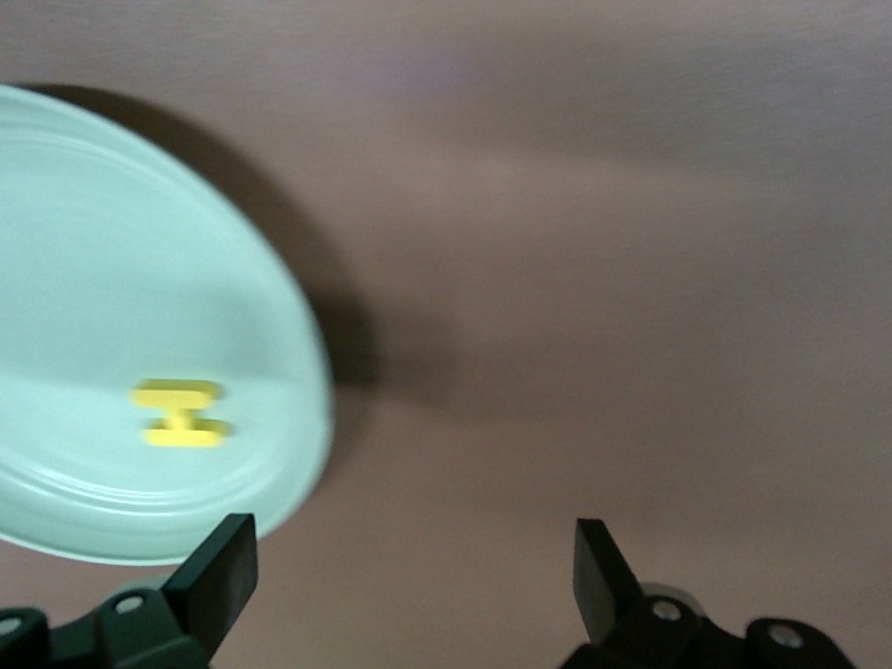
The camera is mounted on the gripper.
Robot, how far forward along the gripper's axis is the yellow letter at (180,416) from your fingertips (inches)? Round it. 2
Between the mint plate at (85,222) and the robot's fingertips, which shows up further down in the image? the robot's fingertips
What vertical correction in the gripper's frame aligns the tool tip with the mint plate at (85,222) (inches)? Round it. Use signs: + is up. +4
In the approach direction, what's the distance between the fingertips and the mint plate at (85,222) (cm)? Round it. 3
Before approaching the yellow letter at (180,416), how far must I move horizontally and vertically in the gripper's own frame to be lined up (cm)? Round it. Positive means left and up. (+10, +3)
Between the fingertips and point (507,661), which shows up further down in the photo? point (507,661)
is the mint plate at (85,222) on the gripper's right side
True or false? false
